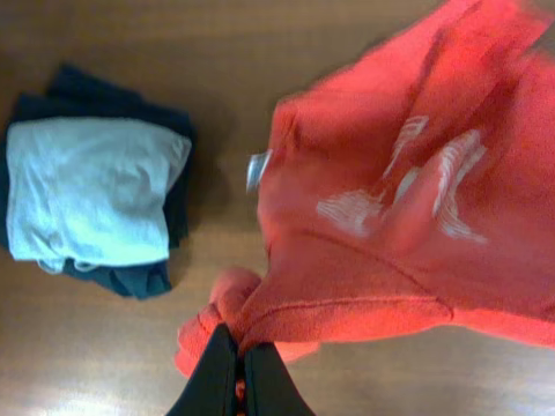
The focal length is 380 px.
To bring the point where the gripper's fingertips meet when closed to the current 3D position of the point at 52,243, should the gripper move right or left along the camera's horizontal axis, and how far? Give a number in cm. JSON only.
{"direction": "left", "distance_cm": 23.8}

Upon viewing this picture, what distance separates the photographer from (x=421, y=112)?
0.436 metres

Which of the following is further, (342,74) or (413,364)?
(342,74)

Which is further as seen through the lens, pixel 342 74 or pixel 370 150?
pixel 342 74

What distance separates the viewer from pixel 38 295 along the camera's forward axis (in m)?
0.474

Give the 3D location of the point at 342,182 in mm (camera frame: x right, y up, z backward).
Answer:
(69, 28, -411)

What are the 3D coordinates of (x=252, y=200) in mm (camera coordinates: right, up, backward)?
(-32, 9, -472)

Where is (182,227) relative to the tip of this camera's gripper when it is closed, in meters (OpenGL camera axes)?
(-0.107, 0.011, -0.353)

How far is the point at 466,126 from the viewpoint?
1.398 feet

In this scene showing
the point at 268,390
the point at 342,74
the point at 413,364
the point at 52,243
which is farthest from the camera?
the point at 342,74

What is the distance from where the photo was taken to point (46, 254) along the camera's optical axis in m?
0.394

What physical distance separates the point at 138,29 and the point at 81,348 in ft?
1.467

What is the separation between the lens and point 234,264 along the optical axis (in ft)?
1.514

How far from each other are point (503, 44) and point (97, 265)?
0.532m

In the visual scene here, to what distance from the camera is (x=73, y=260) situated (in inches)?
15.98

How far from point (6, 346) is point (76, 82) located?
1.218 feet

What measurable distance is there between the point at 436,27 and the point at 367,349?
0.394m

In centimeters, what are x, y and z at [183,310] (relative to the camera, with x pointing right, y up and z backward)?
(-11.7, -12.7, -45.7)

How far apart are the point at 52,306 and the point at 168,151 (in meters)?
0.270

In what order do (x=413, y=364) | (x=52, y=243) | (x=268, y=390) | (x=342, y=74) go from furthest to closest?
(x=342, y=74) > (x=413, y=364) > (x=52, y=243) > (x=268, y=390)

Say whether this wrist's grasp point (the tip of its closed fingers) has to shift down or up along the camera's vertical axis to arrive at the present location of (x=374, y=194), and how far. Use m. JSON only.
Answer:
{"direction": "up", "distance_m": 0.048}

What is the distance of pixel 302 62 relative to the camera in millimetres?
496

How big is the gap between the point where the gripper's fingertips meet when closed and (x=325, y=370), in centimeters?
37.8

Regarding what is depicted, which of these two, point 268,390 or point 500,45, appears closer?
point 268,390

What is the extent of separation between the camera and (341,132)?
439 millimetres

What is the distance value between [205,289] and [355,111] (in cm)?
27.9

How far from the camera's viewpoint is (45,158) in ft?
1.305
